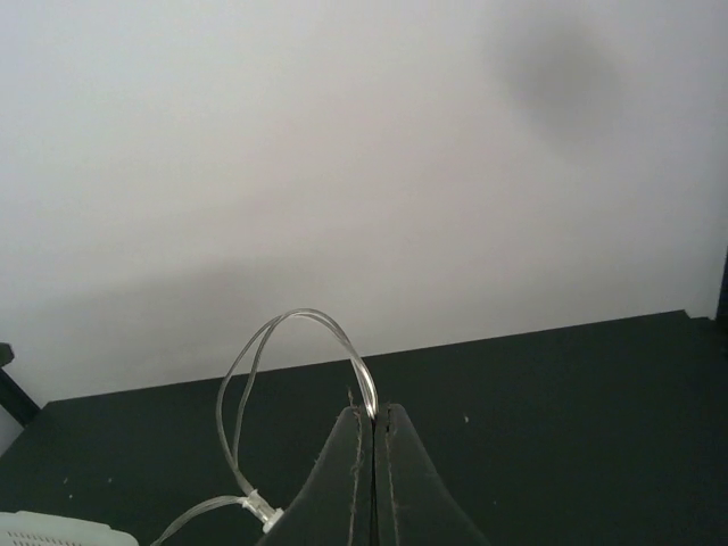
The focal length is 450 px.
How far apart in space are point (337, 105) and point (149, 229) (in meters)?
0.32

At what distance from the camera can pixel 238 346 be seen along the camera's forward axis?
0.72 meters

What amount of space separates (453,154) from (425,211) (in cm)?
7.9

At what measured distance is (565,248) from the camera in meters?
0.57

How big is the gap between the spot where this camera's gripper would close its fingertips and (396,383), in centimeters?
56.0

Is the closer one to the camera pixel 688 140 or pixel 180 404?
pixel 688 140

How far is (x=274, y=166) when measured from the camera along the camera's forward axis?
0.55 m

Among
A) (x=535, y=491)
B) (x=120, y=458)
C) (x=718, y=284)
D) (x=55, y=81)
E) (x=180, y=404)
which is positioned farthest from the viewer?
(x=180, y=404)

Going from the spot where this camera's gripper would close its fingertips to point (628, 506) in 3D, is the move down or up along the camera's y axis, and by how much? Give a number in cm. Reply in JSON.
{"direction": "down", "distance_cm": 19.0}

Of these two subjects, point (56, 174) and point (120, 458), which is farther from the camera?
point (120, 458)

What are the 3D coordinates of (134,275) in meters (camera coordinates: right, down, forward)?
(-0.338, 0.002, 0.666)

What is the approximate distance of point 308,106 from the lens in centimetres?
50.7

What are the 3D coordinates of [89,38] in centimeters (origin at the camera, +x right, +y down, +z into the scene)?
(-30.1, -26.3, 49.0)

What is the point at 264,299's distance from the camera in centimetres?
66.6

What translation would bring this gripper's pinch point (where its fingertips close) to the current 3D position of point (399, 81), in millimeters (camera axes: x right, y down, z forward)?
(41, -243, 387)

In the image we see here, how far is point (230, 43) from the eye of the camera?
47.8cm

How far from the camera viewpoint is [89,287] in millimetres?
686

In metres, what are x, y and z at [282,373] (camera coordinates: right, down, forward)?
(-0.126, 0.163, 0.730)

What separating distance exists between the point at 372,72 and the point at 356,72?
17mm

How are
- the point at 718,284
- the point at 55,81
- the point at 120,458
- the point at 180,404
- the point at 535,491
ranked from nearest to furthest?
the point at 535,491 → the point at 55,81 → the point at 718,284 → the point at 120,458 → the point at 180,404

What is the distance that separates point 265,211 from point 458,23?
31.4 centimetres

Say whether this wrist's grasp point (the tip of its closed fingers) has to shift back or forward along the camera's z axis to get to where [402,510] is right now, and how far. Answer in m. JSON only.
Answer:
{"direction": "back", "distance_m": 0.041}

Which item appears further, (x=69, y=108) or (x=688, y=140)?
(x=69, y=108)

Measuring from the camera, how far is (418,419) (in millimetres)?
578

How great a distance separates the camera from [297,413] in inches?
25.48

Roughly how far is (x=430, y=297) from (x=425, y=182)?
0.563ft

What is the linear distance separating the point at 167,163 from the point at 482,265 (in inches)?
16.92
